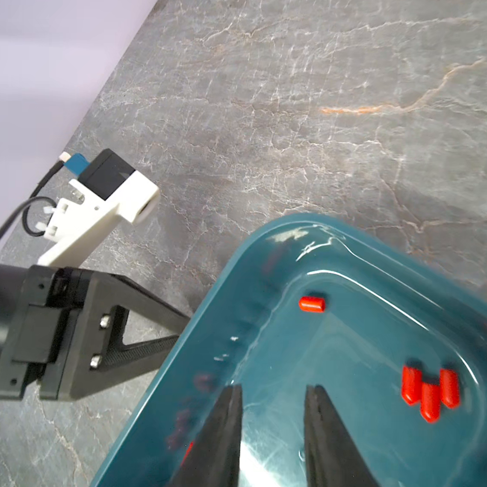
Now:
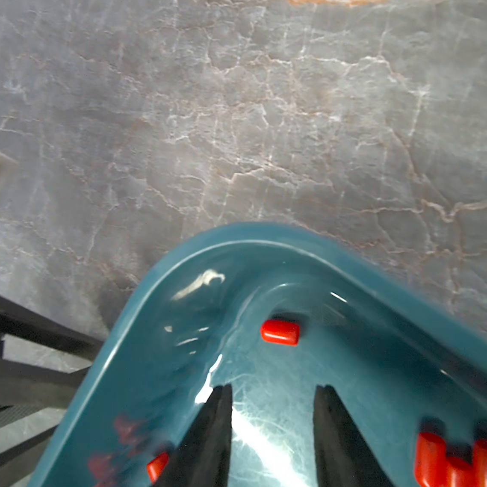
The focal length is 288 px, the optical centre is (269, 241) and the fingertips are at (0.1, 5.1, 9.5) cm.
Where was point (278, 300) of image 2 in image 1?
[310, 283]
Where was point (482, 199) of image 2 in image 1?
[440, 218]
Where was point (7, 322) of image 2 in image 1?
[141, 293]
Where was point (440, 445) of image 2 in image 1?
[418, 375]
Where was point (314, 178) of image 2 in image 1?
[335, 210]
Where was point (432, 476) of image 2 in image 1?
[413, 392]
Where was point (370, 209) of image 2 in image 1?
[370, 227]
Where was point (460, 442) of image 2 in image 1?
[432, 373]
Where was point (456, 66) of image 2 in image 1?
[420, 144]
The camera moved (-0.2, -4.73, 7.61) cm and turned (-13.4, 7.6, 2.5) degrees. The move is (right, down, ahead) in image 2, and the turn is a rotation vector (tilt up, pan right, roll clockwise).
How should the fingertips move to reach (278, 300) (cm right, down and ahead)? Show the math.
Match in image 1: (310, 283)
Lens distortion: small
With the camera's turn undone = (310, 283) rotated by (13.4, -7.6, -2.5) degrees = (272, 214)
Shift in y = 214 - 300 = -86 px
Pixels from centre = 214 - 241 = -27 px
Depth = (focal length * move down - pixels from centre * move ahead) / shift = (288 * (-4.73) - (-27) * 7.61) / (-86) = (-1362.24 - (-205.47)) / (-86) = -1156.77 / (-86) = 13.5 cm
Right of the camera ~ 0.4 cm
Down from the camera ~ 2.6 cm
From the fingertips = (right, down, depth) - fingertips = (0.4, 2.6, 13.5) - (0.1, 5.1, 9.5) = (0.3, -2.5, 4.0) cm
If I closed now, would that point be between the fingertips? no
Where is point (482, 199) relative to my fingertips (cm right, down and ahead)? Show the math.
Match in image 1: (440, 218)
Lens distortion: small
With the camera's turn undone = (440, 218) rotated by (13.4, -7.6, -2.5) degrees = (396, 145)
Shift in x = 396 - 482 = -86 px
Pixels from centre = 396 - 269 = 127 px
Depth = (focal length * move right - pixels from centre * move ahead) / shift = (288 * (-0.2) - 127 * 7.61) / (-86) = (-57.6 - 966.47) / (-86) = -1024.07 / (-86) = 11.9 cm
Right of the camera = (x - centre x) * depth / focal length = (482 - 269) * 11.9 / 288 = 8.8 cm
Down from the camera = (y - centre y) * depth / focal length = (199 - 241) * 11.9 / 288 = -1.7 cm
From the fingertips = (right, down, depth) - fingertips = (8.8, -1.7, 11.9) - (0.1, 5.1, 9.5) = (8.7, -6.8, 2.4) cm
If I closed now, would that point be between the fingertips? no
